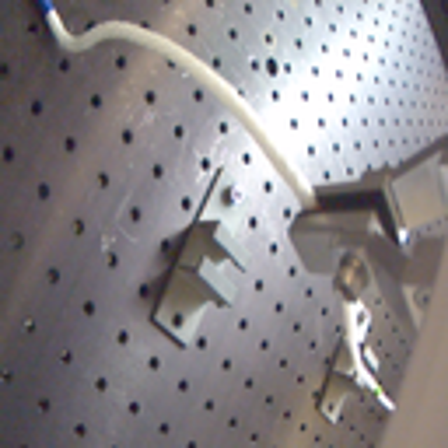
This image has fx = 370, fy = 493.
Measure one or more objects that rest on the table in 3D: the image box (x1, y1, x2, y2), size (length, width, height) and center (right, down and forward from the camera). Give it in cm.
- gray metal bracket: [154, 172, 248, 346]; [8.6, 3.2, 2.8]; [-0.7, 1.6, 22.8] cm

